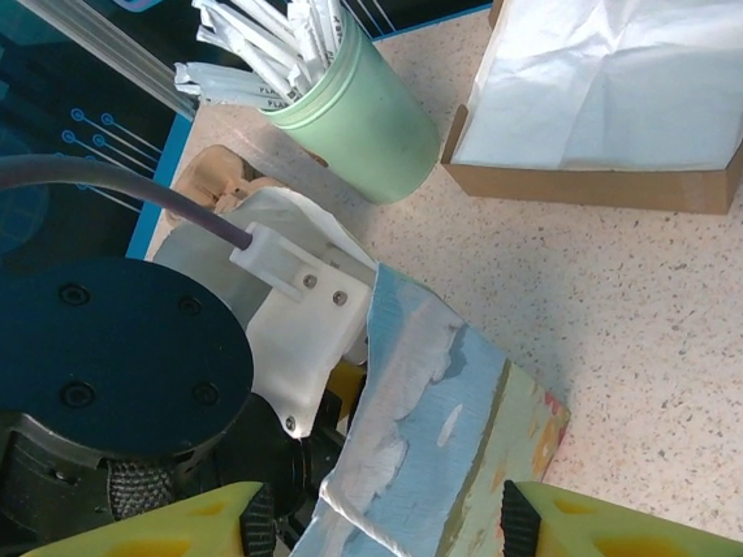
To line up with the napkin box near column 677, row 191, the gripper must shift right.
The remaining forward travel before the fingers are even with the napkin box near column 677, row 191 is 27 cm.
